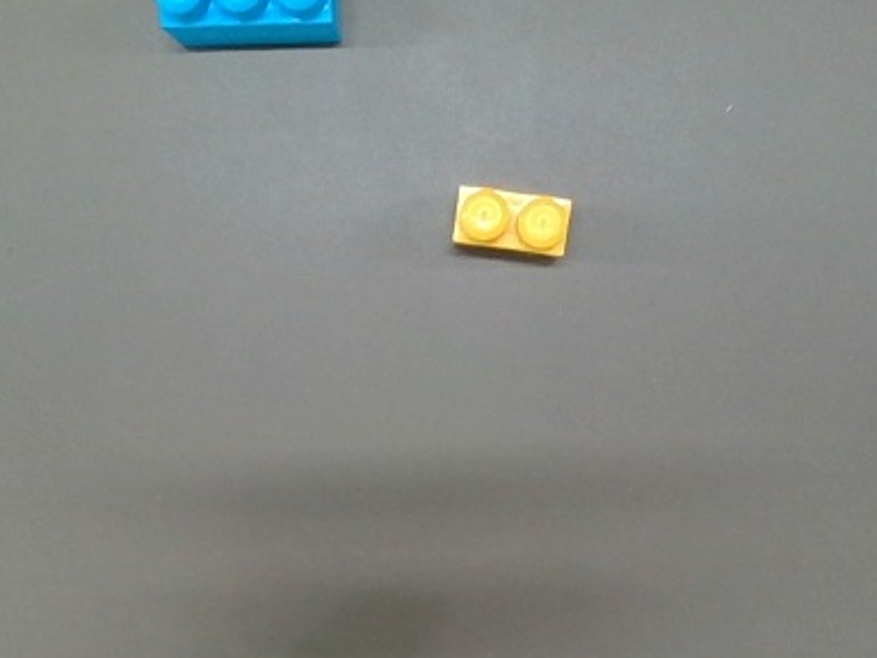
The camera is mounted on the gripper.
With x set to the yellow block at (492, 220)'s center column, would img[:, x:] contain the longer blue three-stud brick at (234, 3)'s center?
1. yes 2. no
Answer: 2
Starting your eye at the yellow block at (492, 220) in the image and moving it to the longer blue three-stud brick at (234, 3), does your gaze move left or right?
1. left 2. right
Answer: 1
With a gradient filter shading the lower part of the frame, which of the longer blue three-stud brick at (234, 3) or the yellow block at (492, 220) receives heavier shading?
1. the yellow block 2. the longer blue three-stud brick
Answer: 1
